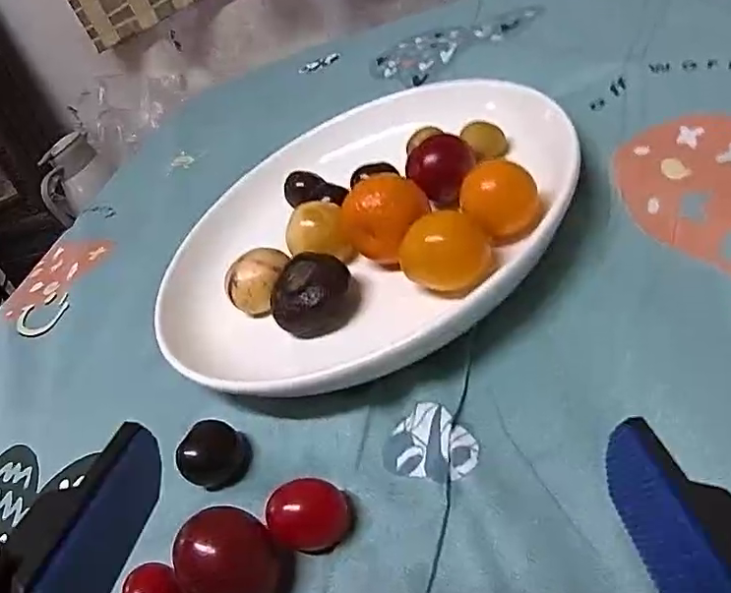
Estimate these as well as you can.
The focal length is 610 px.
Find the white oval plate. Give the pixel, then the depth in centimeters.
219,349, 32 cm
What's the distance to the spot at pixel 226,562 from the camera position? [centimeters] Roughly is fine. Reply in plain English.
I'd say 20 cm.
At which pixel can you see a large dark red plum, and how far away, in centimeters?
226,558, 20 cm
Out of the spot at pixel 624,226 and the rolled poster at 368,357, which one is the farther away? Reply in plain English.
I don't see the rolled poster anywhere in the frame.
